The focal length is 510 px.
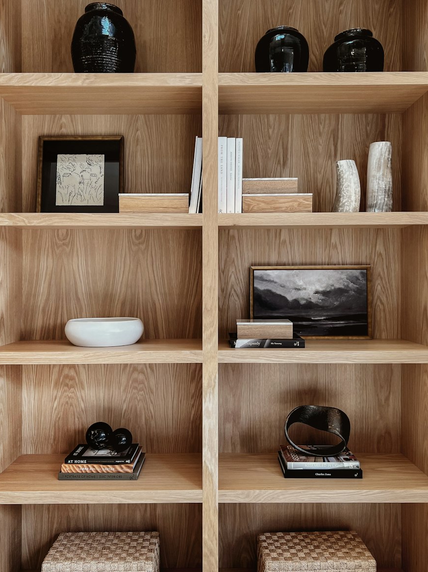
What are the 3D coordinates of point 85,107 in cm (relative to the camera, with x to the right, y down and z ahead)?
(-46, -63, 184)

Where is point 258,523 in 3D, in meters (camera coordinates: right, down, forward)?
(0.17, 0.89, 1.89)

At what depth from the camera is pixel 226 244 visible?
1.92 metres

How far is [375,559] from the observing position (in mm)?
1898

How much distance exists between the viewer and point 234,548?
1.88m

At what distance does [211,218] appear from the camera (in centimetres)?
158

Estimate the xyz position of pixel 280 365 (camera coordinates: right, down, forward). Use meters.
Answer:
(0.25, 0.30, 1.92)

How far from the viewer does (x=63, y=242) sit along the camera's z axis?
1918 mm

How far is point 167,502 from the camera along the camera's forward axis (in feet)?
5.06

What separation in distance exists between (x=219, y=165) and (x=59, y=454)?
3.98ft

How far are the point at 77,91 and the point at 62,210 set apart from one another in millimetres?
424

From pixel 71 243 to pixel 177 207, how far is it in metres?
0.50

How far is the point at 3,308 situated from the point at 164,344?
0.57 metres

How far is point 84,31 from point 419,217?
123cm

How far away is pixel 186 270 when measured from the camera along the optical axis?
6.30ft

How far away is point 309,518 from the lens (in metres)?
1.89

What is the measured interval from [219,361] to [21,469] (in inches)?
31.7

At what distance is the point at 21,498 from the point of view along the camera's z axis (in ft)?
5.08
